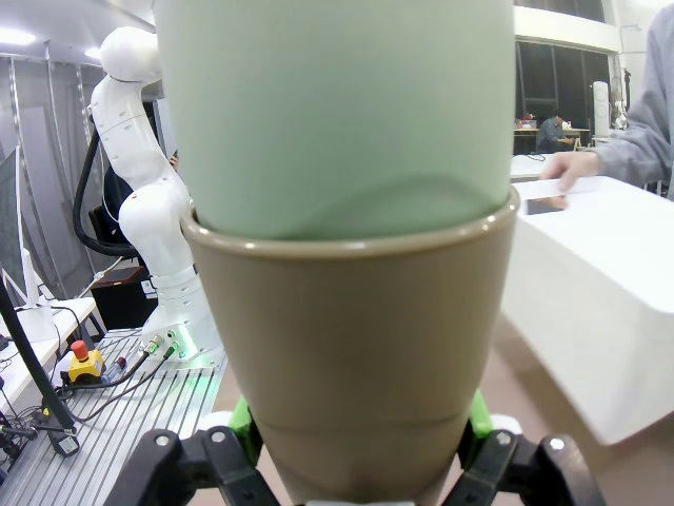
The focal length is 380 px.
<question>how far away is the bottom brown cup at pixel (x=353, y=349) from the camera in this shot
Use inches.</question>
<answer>3in</answer>
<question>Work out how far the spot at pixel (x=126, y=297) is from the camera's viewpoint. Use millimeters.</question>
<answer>2045mm</answer>
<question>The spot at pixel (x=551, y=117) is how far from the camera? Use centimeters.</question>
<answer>571cm</answer>
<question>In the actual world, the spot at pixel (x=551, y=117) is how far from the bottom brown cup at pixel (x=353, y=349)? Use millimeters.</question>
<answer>7348mm</answer>
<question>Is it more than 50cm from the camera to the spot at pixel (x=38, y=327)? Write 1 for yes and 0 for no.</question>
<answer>1</answer>
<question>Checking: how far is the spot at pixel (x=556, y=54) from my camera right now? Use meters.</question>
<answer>5.19m</answer>
